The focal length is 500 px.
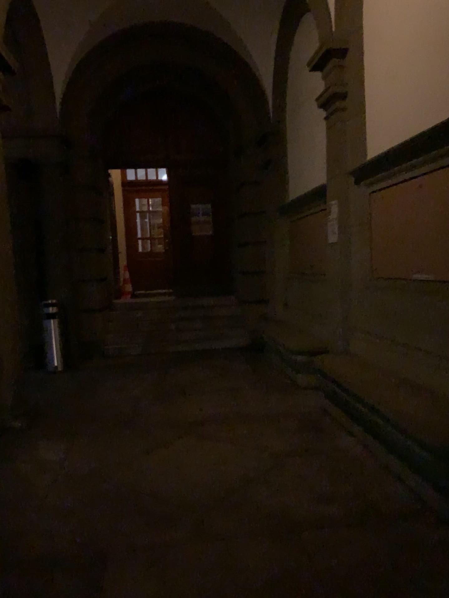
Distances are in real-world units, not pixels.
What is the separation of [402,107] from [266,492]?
2991mm

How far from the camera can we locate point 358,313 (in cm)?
483

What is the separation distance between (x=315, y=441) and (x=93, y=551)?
192cm

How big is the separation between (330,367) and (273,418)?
2.33ft

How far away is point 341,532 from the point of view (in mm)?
2617

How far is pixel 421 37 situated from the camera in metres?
3.53

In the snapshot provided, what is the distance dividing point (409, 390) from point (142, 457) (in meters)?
1.98

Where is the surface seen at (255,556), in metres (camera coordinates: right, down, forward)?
(0.15, 1.29, 2.44)

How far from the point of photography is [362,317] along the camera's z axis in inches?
187

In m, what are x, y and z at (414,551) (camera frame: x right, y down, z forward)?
(0.92, 1.25, 2.42)

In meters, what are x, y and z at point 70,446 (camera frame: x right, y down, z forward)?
(-1.24, 1.24, 4.03)

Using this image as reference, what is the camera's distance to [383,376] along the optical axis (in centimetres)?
387

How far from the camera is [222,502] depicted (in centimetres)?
300

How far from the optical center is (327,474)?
3312 millimetres

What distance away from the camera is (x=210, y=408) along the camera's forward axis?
4824 millimetres

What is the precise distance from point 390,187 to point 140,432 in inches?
116

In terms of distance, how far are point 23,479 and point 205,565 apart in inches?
66.7

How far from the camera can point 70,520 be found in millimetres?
2883
